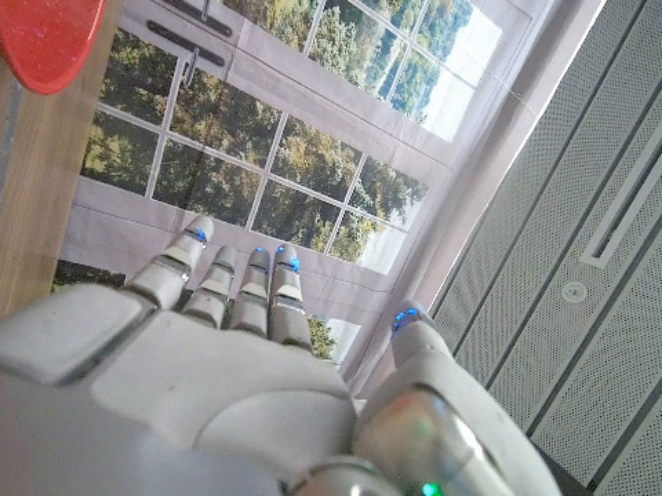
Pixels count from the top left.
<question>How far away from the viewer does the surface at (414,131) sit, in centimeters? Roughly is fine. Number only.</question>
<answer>72</answer>
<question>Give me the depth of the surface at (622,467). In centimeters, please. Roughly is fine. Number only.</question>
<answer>101</answer>
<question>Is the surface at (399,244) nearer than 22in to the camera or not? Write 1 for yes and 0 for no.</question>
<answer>0</answer>
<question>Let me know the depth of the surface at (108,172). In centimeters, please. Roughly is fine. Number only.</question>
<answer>51</answer>
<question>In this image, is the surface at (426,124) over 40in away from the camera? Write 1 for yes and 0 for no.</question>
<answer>0</answer>
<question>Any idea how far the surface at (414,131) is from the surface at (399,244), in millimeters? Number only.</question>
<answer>249</answer>
